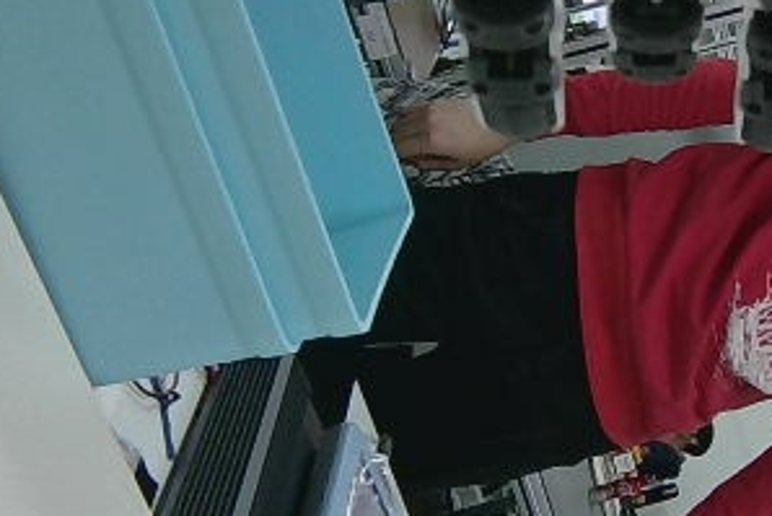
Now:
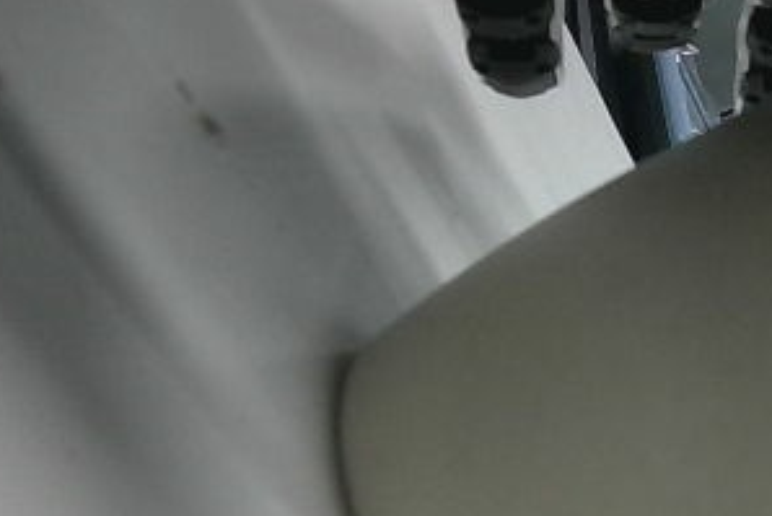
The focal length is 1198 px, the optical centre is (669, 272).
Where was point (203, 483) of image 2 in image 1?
out of view
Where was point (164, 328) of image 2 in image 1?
out of view
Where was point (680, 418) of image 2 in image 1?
out of view
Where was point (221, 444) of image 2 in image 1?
out of view
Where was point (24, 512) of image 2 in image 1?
out of view
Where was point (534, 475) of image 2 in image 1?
out of view
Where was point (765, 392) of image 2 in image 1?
out of view
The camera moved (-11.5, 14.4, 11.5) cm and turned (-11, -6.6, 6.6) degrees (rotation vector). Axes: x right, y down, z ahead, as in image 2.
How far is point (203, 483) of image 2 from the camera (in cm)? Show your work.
In image 1: out of view, so can't triangulate
Depth ≈ 12.2 cm
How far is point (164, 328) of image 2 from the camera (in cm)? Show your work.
In image 1: out of view, so can't triangulate
Depth ≈ 12.5 cm
